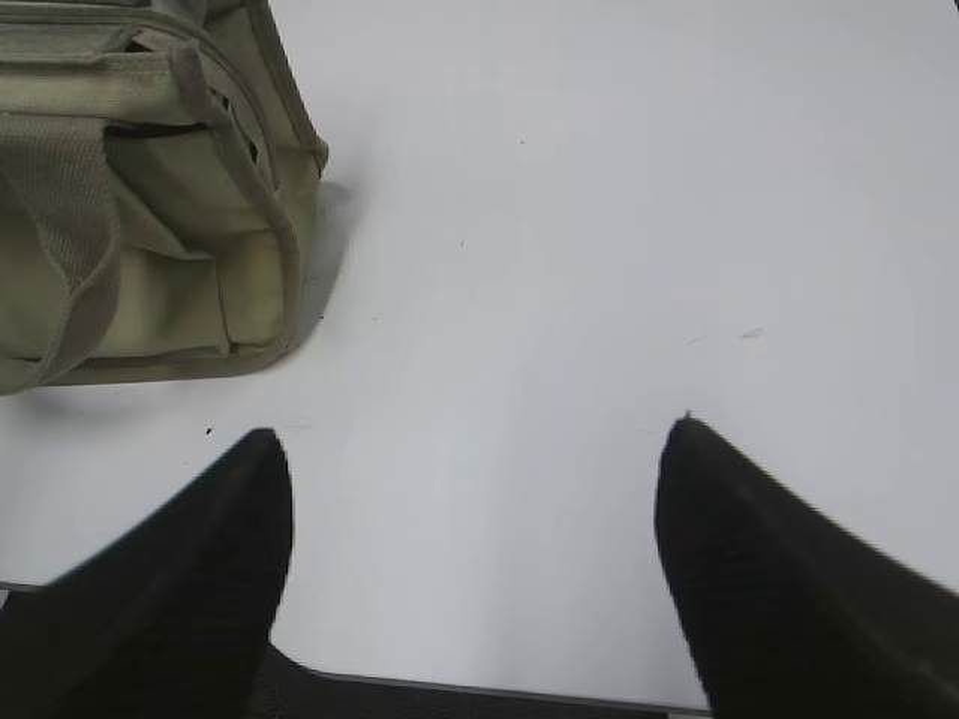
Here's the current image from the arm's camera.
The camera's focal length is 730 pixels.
What lateral offset separates the bag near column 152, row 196 from the gripper's fingertips?
(A) right 13.3 cm (B) left 13.3 cm
=> B
Along the tool's pointing axis, how far past the tip is the bag?
(A) 21.3 cm (B) 35.7 cm (C) 12.7 cm
=> A
